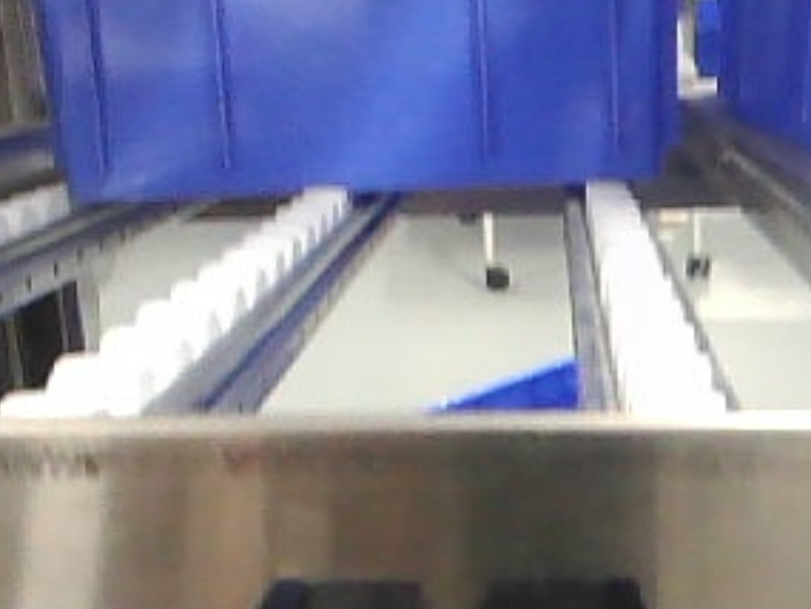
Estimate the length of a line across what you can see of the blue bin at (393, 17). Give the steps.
True span ≈ 31.6 cm
Edge pixels: (44, 39), (675, 1)
Span in pixels = √((675 - 44)² + (39 - 1)²) = 632 px
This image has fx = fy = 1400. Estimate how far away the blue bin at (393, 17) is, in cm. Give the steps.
Depth = focal length · true span / span in pixels = 1400 · 31.6 / 632 = 70.0 cm
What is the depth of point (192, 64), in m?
0.708
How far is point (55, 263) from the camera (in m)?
0.687
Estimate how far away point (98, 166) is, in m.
0.731
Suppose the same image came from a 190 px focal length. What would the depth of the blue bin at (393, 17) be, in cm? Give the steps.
Depth = focal length · true span / span in pixels = 190 · 31.6 / 632 = 9.5 cm
